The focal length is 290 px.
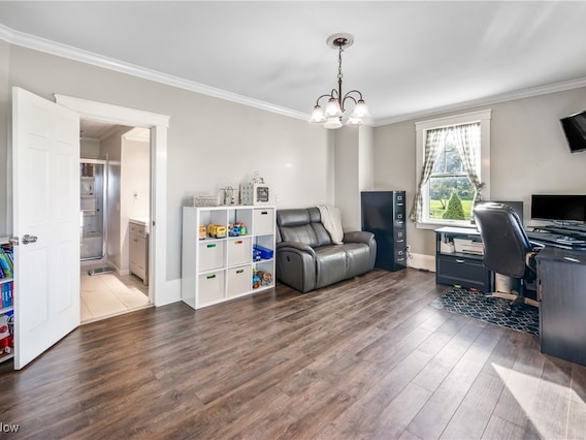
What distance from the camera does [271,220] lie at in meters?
3.96

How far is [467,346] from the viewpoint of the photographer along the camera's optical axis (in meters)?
2.44

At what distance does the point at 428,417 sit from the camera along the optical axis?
1648 mm

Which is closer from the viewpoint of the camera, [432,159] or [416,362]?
[416,362]

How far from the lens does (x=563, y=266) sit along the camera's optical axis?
2.26 meters

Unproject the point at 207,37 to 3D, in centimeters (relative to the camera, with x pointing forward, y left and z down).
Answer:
(253, 75, -160)

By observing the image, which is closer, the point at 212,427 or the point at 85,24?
the point at 212,427

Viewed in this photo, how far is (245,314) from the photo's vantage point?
10.2 ft

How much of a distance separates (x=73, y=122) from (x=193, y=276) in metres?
1.88

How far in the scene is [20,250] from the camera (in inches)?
81.1

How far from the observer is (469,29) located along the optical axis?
2.41m

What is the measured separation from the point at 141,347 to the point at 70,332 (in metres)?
0.81

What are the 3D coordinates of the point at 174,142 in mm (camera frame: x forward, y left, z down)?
(3409, 1398, -920)

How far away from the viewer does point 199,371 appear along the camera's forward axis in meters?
2.09

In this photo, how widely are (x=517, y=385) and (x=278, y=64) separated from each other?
3.37m

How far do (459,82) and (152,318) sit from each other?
4.44m

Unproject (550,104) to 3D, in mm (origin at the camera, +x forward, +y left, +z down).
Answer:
(3667, -3259, -1455)

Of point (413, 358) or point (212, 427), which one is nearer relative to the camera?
point (212, 427)

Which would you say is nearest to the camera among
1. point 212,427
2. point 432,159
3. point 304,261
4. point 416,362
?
point 212,427

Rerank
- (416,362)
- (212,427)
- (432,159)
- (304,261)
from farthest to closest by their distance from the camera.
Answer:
(432,159)
(304,261)
(416,362)
(212,427)

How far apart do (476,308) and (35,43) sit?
199 inches

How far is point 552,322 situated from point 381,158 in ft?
12.1

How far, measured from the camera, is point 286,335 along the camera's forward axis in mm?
2636
